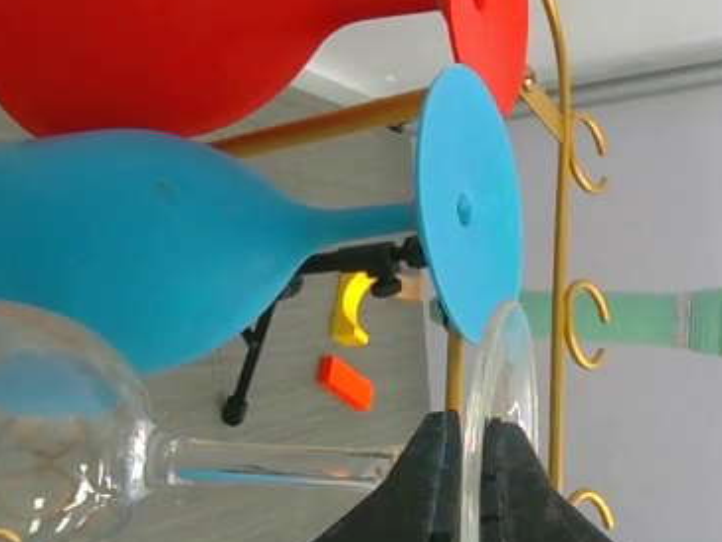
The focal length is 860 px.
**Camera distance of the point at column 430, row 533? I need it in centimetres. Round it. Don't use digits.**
Nine centimetres

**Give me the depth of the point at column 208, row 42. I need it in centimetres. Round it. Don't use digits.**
Twenty-eight centimetres

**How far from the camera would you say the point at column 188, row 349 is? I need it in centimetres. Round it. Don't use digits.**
Twenty-seven centimetres

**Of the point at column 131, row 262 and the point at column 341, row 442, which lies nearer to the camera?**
The point at column 131, row 262

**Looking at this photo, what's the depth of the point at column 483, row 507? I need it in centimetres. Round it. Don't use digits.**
Ten centimetres

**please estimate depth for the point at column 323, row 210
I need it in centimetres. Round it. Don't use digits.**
Twenty-six centimetres

